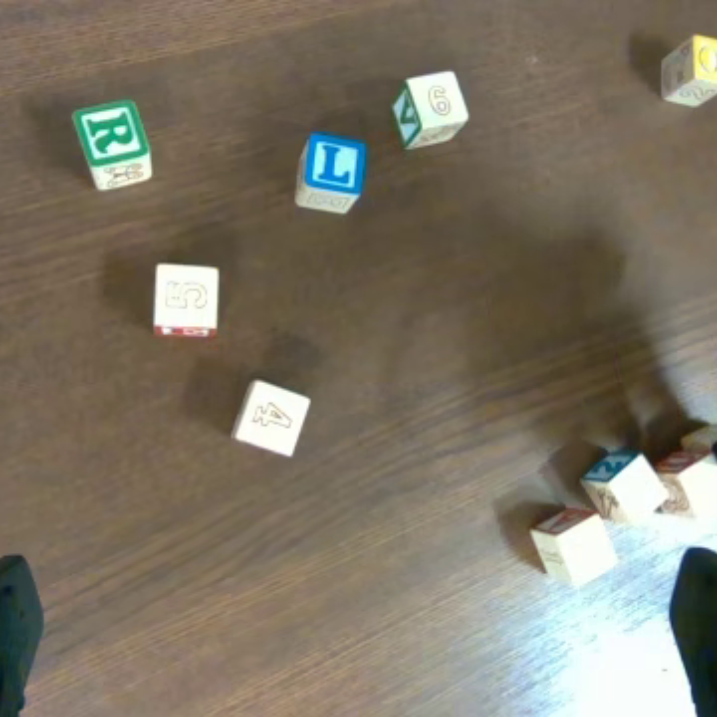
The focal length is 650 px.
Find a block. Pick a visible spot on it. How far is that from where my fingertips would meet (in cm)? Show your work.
Where the fingertips would meet: at (353, 588), depth ~ 9.5 cm
Block: at (108, 122), depth ~ 31.6 cm
Forward = object depth - fingertip depth = 31.6 - 9.5 = 22.1 cm
Right of the fingertips ~ -12.3 cm
Down from the fingertips ~ -15.0 cm
Distance = sqrt(forward**2 + right**2 + down**2) = sqrt(22.1**2 + (-12.3)**2 + (-15.0)**2) = 29.4 cm
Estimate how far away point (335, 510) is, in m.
0.352
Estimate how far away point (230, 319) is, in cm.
35.0
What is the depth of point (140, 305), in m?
0.339
